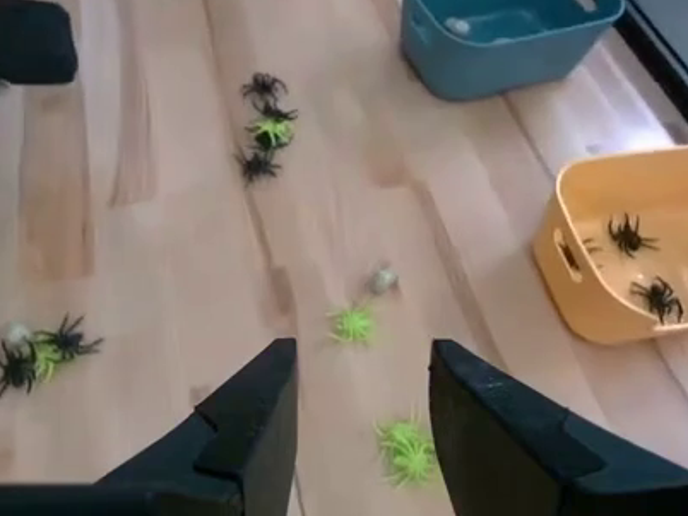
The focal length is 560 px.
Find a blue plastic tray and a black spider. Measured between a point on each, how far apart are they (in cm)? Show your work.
Blue plastic tray: pixel (505, 46), depth ≈ 37.4 cm
Black spider: pixel (658, 294), depth ≈ 34.3 cm
Offset across the image ≈ 18.7 cm
Depth offset = 37.4 - 34.3 = 3.1 cm
Distance = sqrt(offset across the image^2 + depth offset^2) = sqrt(18.7^2 + 3.1^2) = 19.0 cm
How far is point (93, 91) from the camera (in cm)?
39.7
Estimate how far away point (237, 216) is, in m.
0.354
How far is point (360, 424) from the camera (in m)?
0.293
